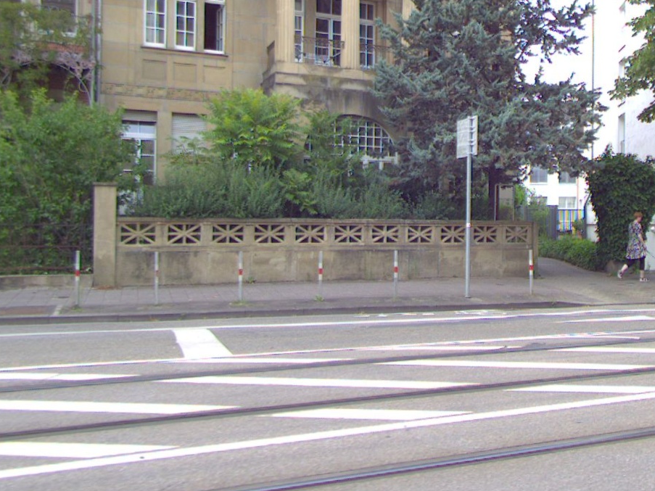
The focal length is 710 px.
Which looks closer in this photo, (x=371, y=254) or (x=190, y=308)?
(x=190, y=308)

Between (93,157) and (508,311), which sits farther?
(93,157)

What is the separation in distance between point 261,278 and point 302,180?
290 centimetres

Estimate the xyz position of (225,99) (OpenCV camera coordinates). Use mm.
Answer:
(-2455, -3418, 17579)

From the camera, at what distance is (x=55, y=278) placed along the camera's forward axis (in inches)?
584

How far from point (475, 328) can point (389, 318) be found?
5.56 feet

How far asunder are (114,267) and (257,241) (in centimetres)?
299

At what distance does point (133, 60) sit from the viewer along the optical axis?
68.4ft

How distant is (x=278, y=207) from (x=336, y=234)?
1.56 meters

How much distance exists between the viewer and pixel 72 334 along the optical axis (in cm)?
928

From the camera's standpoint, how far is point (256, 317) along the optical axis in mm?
11429

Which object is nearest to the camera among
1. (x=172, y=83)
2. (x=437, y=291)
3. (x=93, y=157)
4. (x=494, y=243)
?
(x=437, y=291)

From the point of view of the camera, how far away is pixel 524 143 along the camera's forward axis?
662 inches

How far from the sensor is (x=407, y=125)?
18.6 m

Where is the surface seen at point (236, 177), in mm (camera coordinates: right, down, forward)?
(-1994, -1473, 16227)

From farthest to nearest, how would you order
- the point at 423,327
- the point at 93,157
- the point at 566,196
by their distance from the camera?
the point at 566,196
the point at 93,157
the point at 423,327

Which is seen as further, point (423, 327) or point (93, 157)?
point (93, 157)

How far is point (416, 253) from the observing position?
17348mm

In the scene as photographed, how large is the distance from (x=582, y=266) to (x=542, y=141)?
173 inches

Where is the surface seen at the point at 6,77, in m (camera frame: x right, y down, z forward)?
(-7.66, -3.90, 17.92)

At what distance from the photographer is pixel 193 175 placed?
50.7 feet

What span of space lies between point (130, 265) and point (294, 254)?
138 inches

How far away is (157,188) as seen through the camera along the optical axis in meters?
15.5
